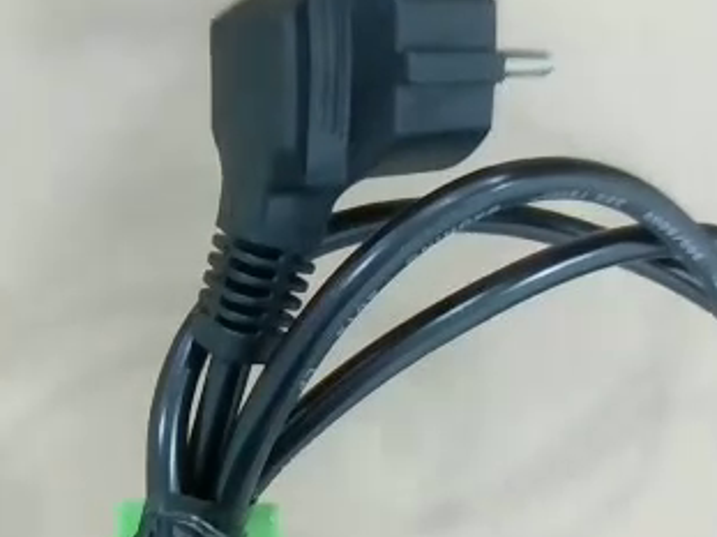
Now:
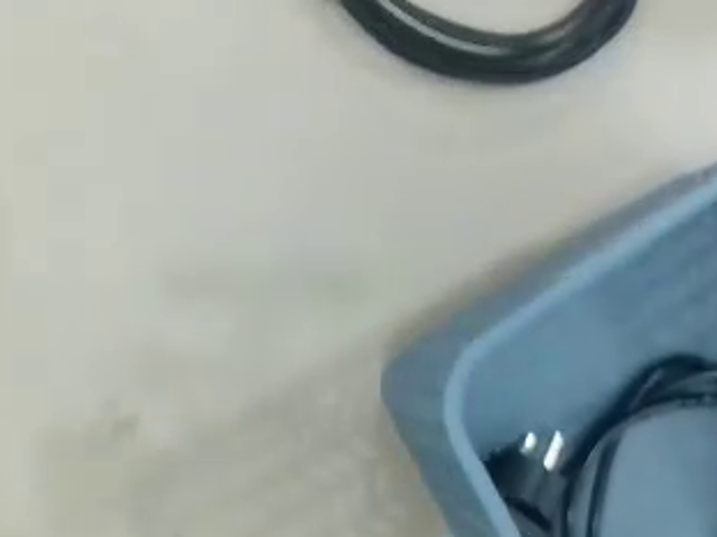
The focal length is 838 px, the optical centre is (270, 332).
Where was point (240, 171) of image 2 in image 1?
[685, 481]
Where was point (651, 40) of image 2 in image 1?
out of view
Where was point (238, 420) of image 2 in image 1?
out of view
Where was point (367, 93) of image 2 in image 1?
out of view
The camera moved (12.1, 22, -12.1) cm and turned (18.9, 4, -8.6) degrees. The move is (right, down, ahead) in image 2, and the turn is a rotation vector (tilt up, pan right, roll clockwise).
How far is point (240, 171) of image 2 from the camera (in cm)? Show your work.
In image 1: (685, 481)
Lens distortion: too large to triangulate
Estimated depth ≈ 35.4 cm
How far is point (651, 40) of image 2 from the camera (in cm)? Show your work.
In image 1: out of view, so can't triangulate
Estimated depth ≈ 37.3 cm
